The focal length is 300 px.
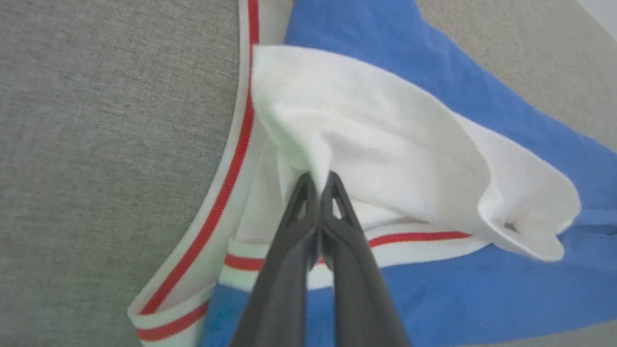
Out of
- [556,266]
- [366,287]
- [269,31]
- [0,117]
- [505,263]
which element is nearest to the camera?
[366,287]

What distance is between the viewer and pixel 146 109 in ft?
0.37

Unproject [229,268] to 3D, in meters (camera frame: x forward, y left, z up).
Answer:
(0.108, 0.029, -0.034)

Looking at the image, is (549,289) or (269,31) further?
(549,289)

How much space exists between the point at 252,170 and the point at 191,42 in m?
0.06

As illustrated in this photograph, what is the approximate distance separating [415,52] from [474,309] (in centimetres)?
14.9

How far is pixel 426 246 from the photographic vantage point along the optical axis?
15.7 cm

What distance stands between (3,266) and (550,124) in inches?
12.37

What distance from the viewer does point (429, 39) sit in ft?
0.52

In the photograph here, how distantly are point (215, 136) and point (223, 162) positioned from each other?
0.038 feet

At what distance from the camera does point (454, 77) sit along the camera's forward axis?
169mm

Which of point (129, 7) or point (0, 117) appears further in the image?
point (129, 7)

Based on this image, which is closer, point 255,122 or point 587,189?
point 255,122

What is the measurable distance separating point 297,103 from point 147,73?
0.06 m

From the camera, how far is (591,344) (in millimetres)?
236

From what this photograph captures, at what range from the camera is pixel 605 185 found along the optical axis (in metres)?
0.24

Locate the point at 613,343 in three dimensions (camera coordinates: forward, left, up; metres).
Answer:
(0.253, -0.272, -0.153)

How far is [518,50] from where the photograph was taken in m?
0.24

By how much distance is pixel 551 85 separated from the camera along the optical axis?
252mm

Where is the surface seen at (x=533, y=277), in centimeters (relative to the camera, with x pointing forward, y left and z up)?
(20.1, -15.3, -7.1)

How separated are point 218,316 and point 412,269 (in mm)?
99

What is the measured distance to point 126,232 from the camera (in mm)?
106

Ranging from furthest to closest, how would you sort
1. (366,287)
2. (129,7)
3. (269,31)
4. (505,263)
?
(505,263) → (269,31) → (129,7) → (366,287)
